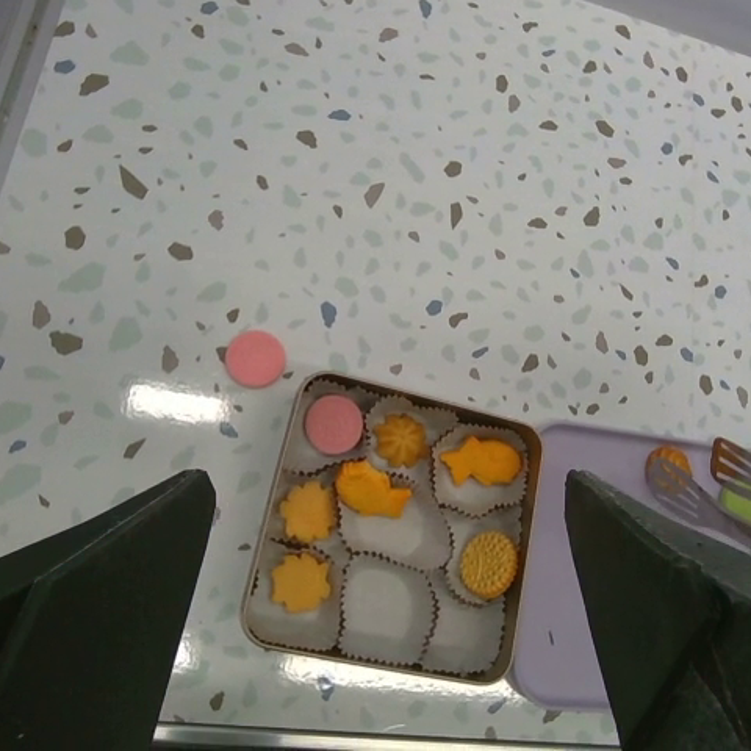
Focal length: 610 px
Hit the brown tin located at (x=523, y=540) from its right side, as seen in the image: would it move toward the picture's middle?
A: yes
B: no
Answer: A
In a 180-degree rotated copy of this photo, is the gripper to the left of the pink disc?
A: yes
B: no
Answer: A
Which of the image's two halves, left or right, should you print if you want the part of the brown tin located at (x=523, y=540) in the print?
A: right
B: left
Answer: A
